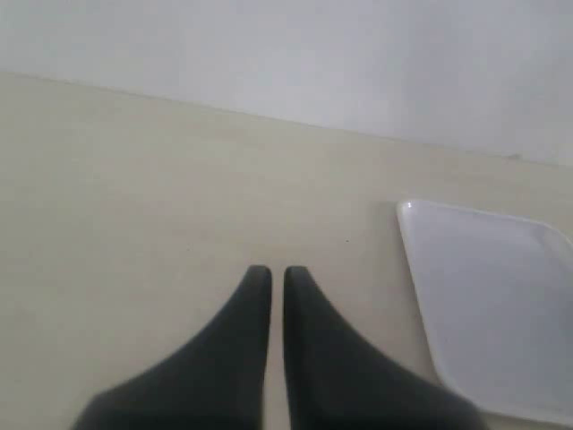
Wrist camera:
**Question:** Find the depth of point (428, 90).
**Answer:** About 568 millimetres.

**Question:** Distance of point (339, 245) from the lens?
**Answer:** About 415 millimetres.

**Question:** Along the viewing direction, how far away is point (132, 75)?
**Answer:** About 587 millimetres.

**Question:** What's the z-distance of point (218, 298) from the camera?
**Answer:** About 346 millimetres.

